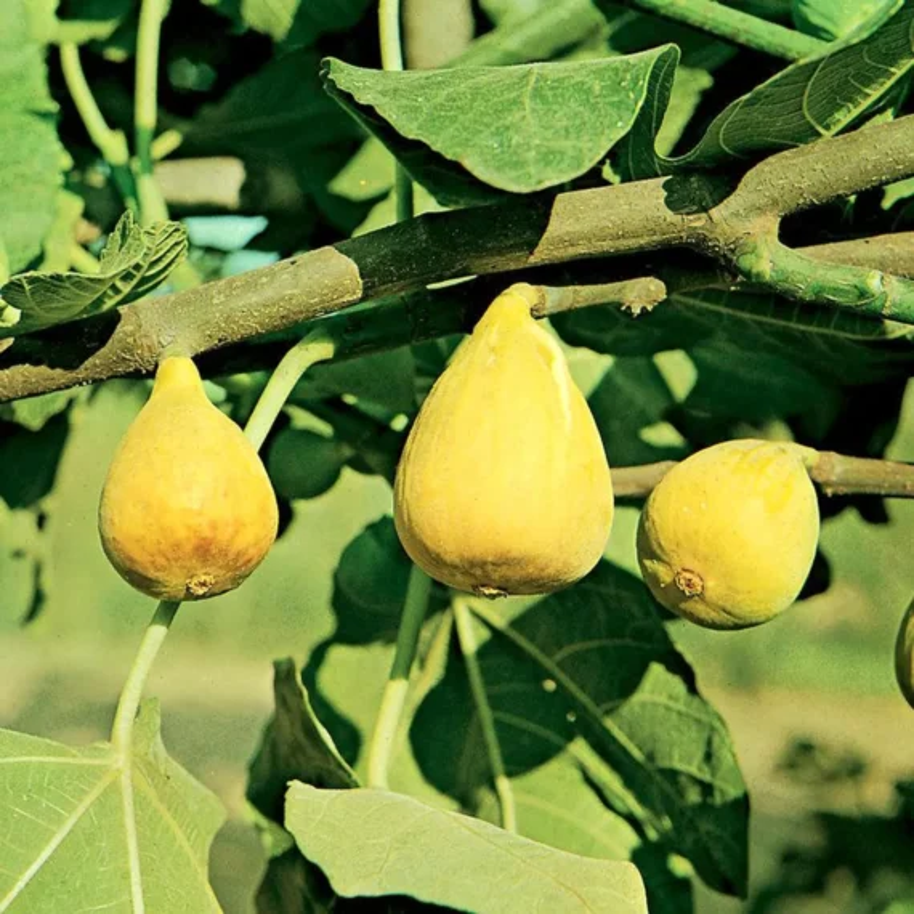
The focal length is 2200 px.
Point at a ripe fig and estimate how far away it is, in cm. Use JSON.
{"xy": [505, 465], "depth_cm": 52.0}
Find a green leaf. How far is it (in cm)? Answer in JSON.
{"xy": [449, 857], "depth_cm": 56.3}
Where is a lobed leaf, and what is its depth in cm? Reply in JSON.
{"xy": [499, 119], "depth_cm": 51.3}
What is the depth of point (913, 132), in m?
0.53
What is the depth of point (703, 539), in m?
0.56
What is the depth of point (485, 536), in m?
0.52
